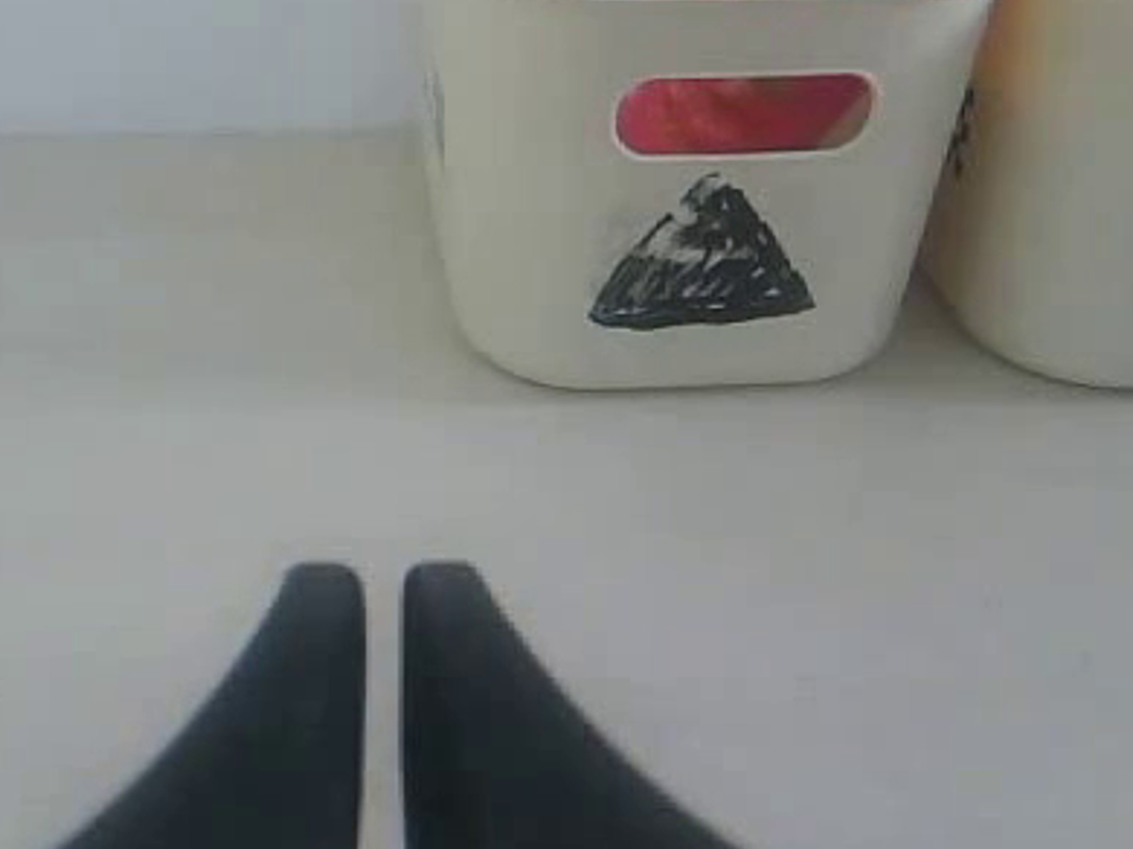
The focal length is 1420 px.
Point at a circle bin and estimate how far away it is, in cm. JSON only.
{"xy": [544, 33], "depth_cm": 41.3}
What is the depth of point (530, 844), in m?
0.07
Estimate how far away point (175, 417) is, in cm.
47.8
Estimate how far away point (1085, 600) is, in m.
0.41
